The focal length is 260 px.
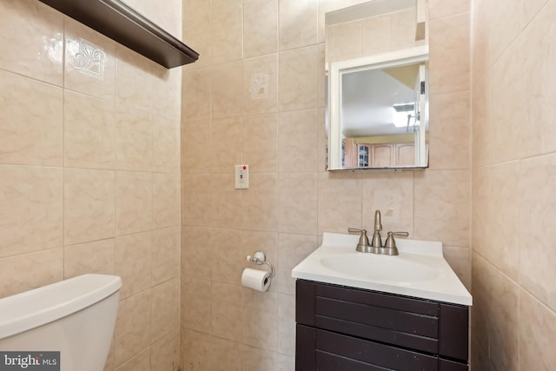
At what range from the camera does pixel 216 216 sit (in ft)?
4.82

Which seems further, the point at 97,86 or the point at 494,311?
the point at 97,86

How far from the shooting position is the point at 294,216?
1.30m

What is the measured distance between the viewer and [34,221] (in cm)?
90

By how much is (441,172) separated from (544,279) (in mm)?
564

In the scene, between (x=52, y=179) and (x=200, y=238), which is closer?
(x=52, y=179)

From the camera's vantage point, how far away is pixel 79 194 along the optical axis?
1029 mm

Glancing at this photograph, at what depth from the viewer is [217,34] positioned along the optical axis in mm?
1478

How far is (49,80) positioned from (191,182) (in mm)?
763

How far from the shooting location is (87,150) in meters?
1.05

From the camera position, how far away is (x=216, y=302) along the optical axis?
146 cm

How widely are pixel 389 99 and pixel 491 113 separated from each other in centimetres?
37

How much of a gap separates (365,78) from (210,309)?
145 cm

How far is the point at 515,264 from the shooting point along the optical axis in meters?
0.71

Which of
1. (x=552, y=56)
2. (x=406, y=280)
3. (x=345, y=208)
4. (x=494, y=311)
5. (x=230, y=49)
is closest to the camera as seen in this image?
(x=552, y=56)

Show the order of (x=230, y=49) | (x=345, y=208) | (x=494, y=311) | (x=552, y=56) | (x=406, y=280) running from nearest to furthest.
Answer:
(x=552, y=56), (x=494, y=311), (x=406, y=280), (x=345, y=208), (x=230, y=49)

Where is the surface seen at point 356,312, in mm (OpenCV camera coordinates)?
(242, 391, 805)

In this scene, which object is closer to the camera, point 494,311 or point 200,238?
point 494,311

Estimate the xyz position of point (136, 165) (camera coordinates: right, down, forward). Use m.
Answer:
(-0.69, -0.10, 1.27)

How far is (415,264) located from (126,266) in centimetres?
126

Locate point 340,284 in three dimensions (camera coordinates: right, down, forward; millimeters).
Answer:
(198, 316, 832)

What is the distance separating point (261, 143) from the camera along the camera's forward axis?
1.36 meters

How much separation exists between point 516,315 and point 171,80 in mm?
1759
